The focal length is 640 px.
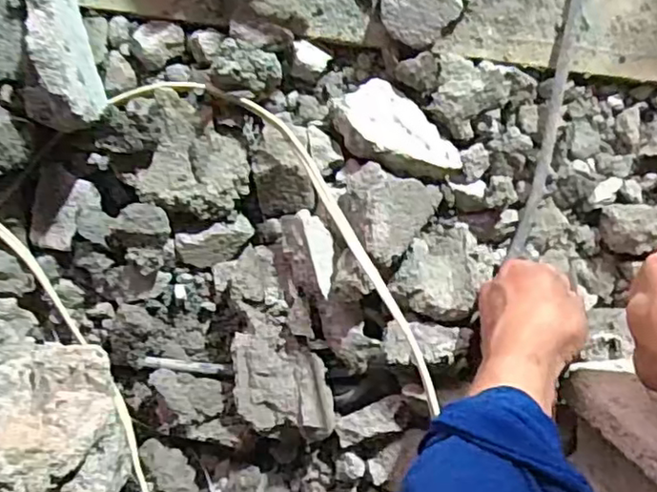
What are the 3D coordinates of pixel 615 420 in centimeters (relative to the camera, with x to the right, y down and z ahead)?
(15.6, 9.5, 34.9)

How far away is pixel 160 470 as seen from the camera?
0.501 m

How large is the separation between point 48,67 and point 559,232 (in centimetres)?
39.7

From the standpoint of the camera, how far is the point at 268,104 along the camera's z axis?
497 mm

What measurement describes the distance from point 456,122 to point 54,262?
12.96 inches

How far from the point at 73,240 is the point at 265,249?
0.148 metres

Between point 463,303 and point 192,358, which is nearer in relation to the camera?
point 463,303

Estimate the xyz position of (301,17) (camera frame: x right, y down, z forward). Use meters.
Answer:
(-0.021, -0.175, 0.492)

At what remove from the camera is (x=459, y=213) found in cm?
51.7

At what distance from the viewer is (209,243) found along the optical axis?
501 mm

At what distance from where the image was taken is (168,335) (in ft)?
1.700

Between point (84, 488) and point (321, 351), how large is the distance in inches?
7.61

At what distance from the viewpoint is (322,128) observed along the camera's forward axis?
500 mm

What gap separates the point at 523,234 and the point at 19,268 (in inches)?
15.67

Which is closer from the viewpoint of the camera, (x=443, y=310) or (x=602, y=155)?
(x=443, y=310)

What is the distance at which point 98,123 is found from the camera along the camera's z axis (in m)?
0.451

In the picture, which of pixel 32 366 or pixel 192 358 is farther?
pixel 192 358

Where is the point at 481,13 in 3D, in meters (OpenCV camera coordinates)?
(0.117, -0.179, 0.499)

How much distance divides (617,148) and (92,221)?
0.422 m

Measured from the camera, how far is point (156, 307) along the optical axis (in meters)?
0.514

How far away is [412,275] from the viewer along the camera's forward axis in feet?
1.531
